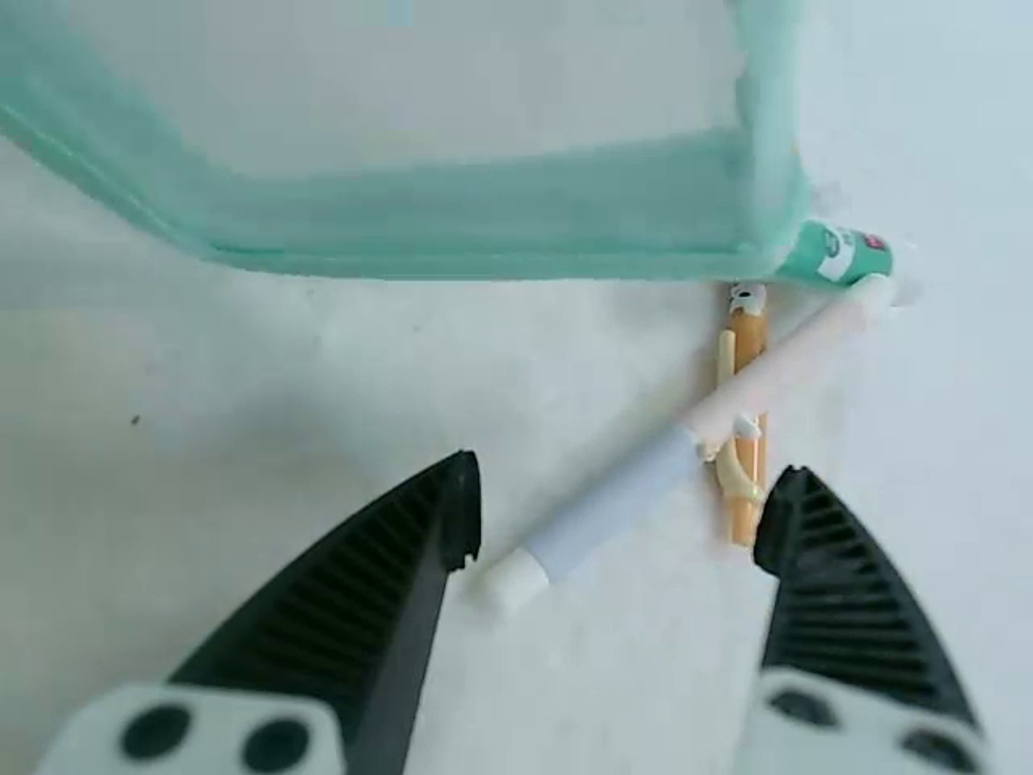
(1) What distance separates the pen at (607, 509) from the camera? Say it as you would aloud.
Solution: eighteen centimetres
